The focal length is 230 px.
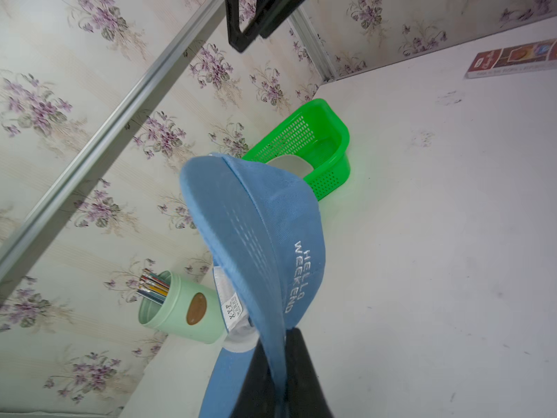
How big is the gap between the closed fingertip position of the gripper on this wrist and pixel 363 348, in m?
0.301

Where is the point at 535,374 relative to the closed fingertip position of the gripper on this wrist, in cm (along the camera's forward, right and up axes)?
(13.2, 25.3, -10.4)

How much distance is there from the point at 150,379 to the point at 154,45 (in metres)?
0.771

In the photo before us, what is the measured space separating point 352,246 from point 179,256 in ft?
1.604

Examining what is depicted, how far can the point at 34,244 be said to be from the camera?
502mm

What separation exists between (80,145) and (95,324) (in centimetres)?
40.0

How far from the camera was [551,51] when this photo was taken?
1.188 ft

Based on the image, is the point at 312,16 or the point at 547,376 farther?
the point at 312,16

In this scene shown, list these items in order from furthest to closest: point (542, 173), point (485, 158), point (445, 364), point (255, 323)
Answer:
point (485, 158), point (542, 173), point (445, 364), point (255, 323)

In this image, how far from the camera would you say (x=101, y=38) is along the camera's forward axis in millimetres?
509

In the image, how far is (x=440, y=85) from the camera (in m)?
0.487

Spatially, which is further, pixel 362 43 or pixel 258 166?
pixel 362 43

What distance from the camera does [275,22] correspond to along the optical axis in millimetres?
204

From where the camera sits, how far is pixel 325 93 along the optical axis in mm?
781

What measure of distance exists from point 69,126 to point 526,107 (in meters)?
0.844

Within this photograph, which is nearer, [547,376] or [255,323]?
[255,323]

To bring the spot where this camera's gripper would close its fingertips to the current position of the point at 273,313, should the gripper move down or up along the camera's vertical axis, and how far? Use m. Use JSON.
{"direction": "up", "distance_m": 0.017}

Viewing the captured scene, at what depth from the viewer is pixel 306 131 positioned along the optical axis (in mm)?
649

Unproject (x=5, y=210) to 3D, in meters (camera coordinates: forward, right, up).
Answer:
(0.468, -0.533, -0.002)

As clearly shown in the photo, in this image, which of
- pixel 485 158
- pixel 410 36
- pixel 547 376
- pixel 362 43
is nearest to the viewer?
pixel 547 376

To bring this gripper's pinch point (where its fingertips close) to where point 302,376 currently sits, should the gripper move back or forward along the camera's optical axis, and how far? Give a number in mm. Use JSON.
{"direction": "back", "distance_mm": 27}

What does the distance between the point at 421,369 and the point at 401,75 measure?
0.596 metres

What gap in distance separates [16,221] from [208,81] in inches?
20.31

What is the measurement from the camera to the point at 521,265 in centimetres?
27.3

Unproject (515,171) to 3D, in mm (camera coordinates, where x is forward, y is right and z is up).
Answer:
(324, 335, 49)

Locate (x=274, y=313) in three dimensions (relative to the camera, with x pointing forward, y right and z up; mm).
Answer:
(78, -1, -32)

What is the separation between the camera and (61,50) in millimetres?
478
